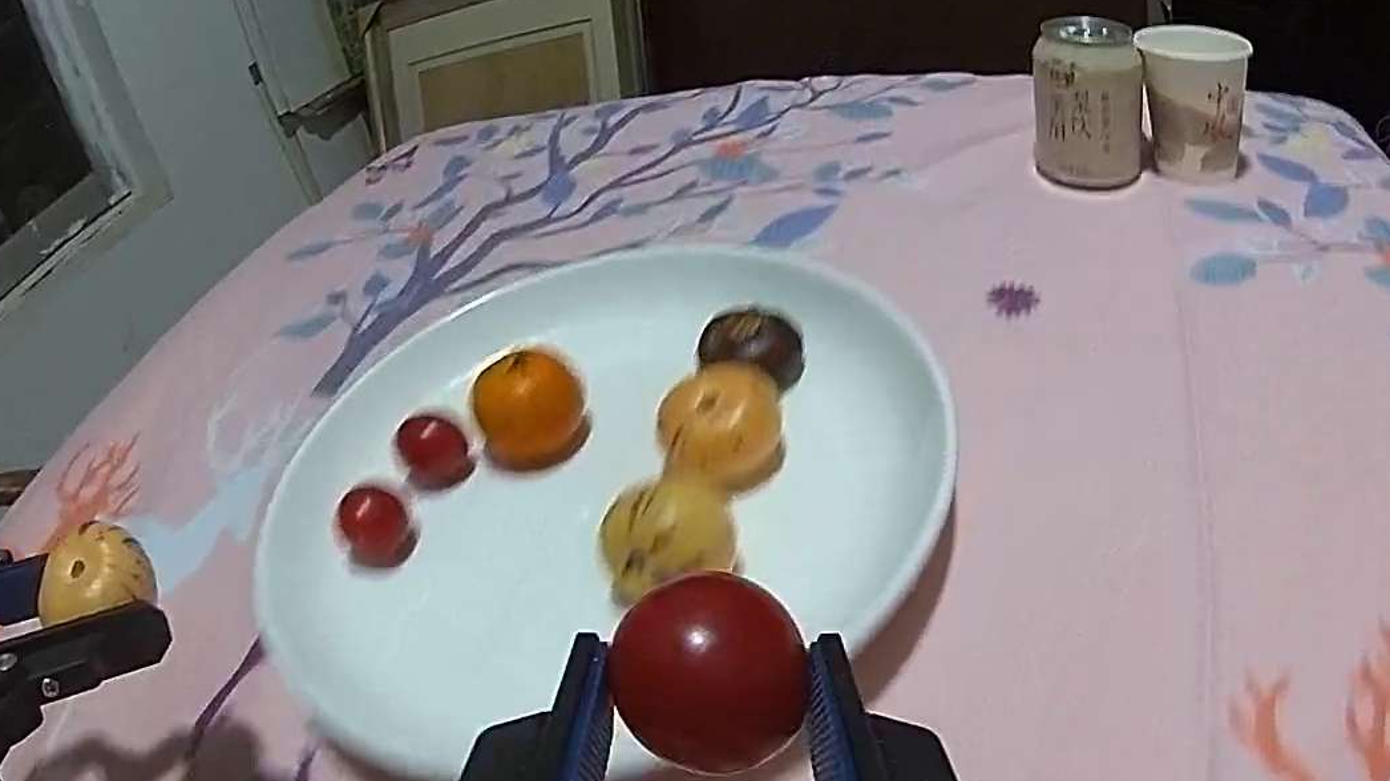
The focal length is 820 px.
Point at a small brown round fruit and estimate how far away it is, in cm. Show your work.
Pixel: (673, 527)
Endpoints: (602, 554), (728, 511)
Apparent span = √((728 - 602)² + (554 - 511)²) = 133 px
Real span ≈ 4.0 cm
Depth = focal length · real span / apparent span = 820 · 4.0 / 133 = 24.7 cm
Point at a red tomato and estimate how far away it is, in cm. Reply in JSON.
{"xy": [708, 664], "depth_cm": 11.5}
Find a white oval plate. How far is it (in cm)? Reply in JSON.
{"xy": [407, 659], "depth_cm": 25.9}
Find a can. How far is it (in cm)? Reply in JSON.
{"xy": [1086, 65], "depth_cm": 37.1}
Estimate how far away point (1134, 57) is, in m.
0.366
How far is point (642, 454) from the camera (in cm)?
31.4
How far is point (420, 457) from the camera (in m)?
0.308
